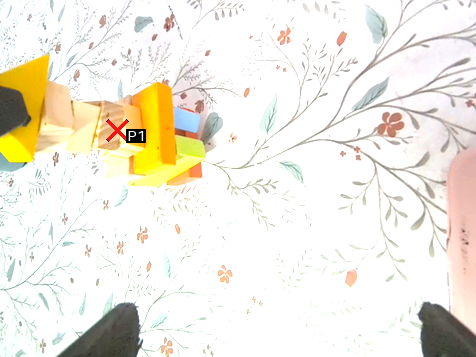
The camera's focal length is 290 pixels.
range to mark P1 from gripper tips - 0.162 meters.
